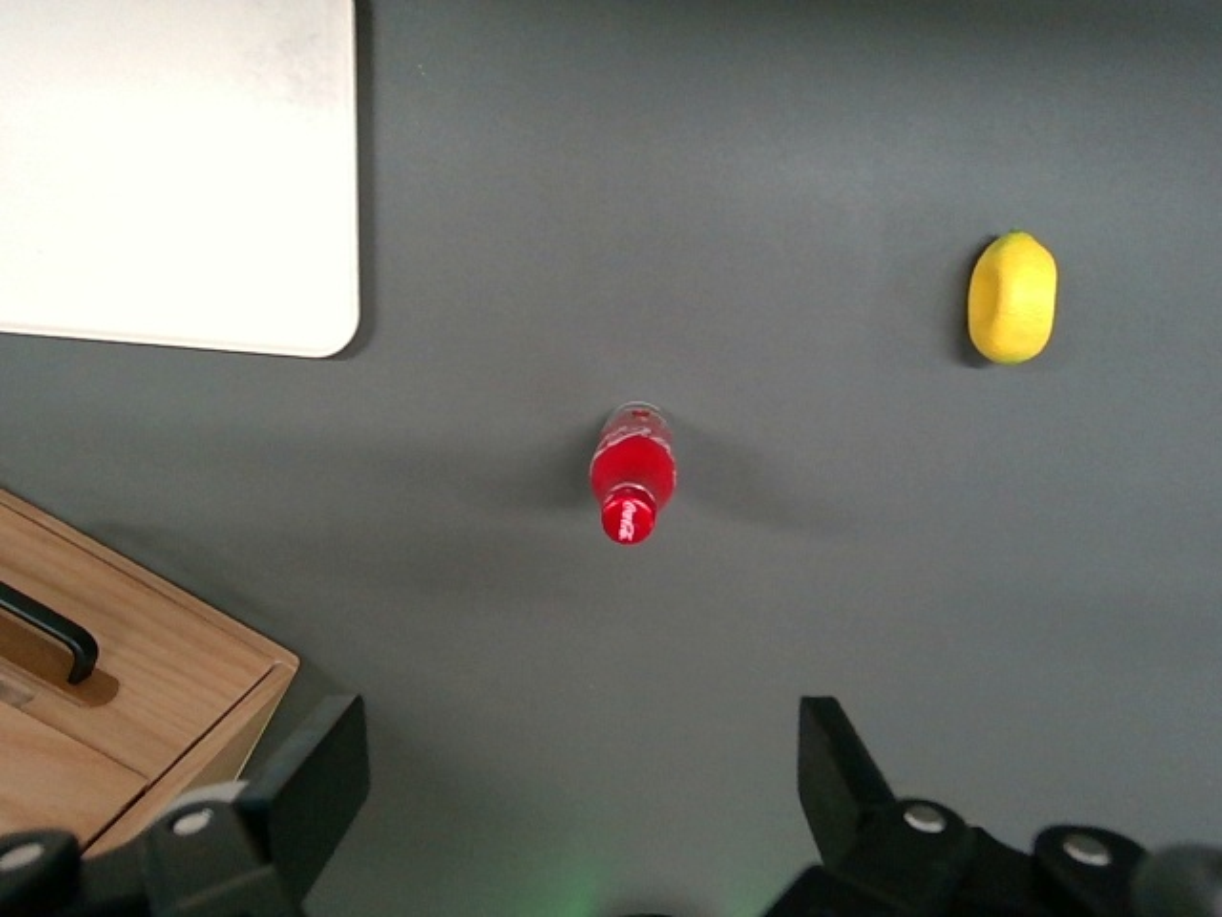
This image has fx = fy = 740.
the lemon at (1011, 298) camera range: 18.5 inches
the cabinet at (153, 669) camera range: 20.6 inches
the handle at (69, 633) camera range: 18.5 inches
the red bottle at (632, 474) camera range: 16.0 inches
